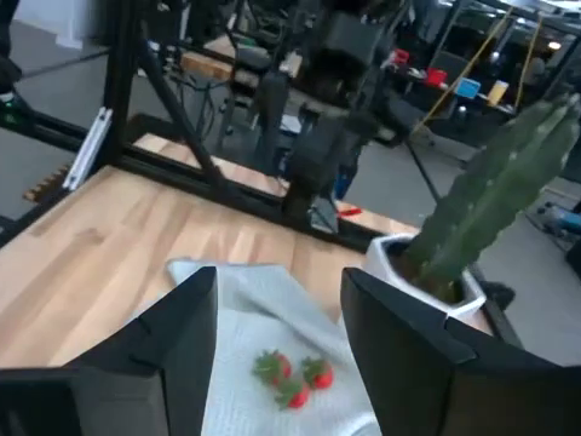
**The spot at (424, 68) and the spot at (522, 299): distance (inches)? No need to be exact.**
About 101 inches

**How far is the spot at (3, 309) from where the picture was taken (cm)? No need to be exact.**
About 39 centimeters

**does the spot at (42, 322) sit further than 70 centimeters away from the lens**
No

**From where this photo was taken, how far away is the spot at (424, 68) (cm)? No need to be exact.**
About 415 centimeters

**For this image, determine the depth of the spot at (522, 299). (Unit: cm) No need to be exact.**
About 260 centimeters

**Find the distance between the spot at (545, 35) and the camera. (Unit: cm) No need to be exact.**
About 411 centimeters

